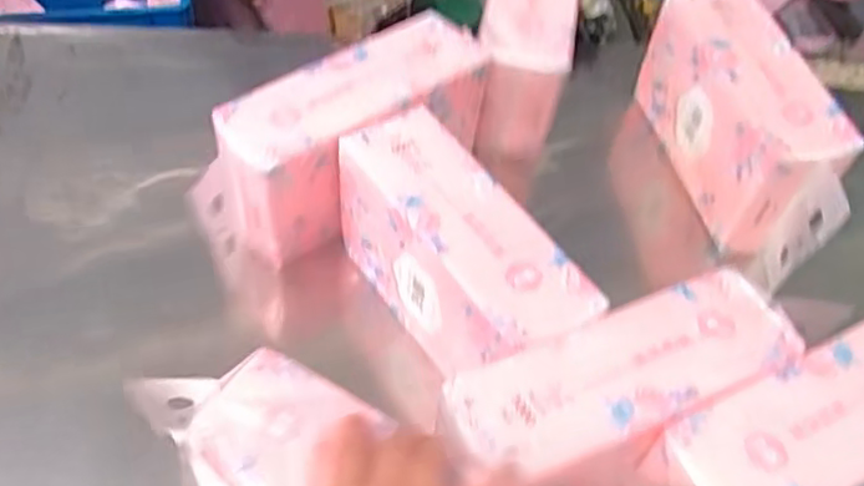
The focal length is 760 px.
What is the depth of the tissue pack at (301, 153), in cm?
74.0
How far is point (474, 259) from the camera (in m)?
0.60
